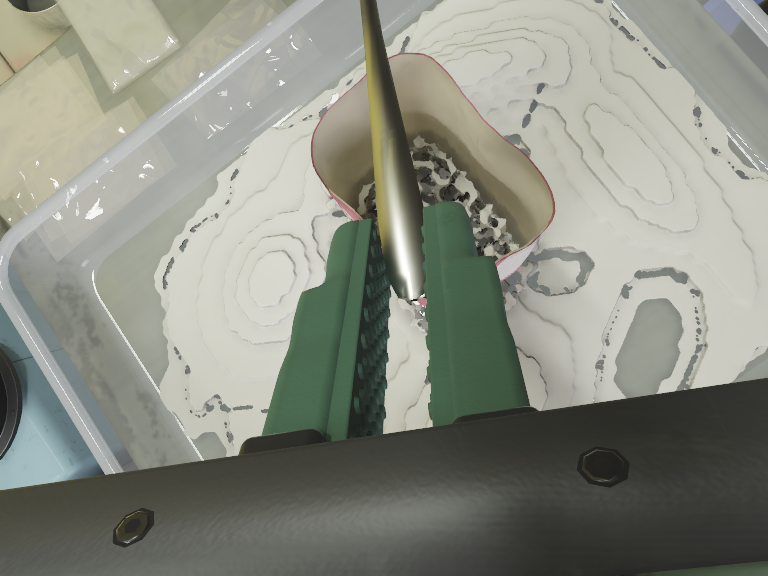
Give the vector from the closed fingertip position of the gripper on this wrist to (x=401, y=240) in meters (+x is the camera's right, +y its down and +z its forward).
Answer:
(-0.001, -0.001, 0.000)

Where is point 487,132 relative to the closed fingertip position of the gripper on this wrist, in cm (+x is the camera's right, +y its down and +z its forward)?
(3.3, -4.6, 6.5)

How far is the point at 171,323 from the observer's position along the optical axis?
1.239ft

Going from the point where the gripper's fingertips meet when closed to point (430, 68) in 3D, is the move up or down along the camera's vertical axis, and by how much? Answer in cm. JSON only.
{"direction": "up", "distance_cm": 7.8}

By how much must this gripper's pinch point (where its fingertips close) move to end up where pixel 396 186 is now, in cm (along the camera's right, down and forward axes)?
(-0.2, -1.6, 0.3)

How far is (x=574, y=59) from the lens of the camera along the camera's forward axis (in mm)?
349

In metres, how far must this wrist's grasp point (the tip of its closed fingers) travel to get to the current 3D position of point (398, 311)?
0.205

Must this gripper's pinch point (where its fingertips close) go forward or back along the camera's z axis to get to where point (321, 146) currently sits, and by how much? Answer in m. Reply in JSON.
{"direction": "forward", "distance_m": 0.087}

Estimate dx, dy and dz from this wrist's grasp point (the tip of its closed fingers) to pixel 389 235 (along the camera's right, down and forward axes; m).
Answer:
(-0.004, -0.003, 0.000)

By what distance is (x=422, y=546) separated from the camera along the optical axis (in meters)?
0.055

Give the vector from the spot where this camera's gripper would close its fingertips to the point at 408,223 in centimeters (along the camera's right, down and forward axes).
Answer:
(0.1, -0.6, 0.0)

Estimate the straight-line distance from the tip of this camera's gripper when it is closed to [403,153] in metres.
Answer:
0.025

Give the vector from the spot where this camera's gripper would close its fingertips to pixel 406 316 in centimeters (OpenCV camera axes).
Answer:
(0.8, 2.8, 20.2)

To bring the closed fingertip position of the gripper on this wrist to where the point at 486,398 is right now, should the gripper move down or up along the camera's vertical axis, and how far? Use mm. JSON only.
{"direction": "down", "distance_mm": 27}

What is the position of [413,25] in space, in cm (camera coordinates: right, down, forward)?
(1.9, -16.6, 37.3)

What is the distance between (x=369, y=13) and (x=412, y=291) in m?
0.085

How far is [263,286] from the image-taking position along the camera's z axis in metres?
0.359

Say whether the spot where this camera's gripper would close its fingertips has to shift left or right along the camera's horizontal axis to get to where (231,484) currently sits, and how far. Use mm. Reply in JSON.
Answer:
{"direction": "left", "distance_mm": 23}
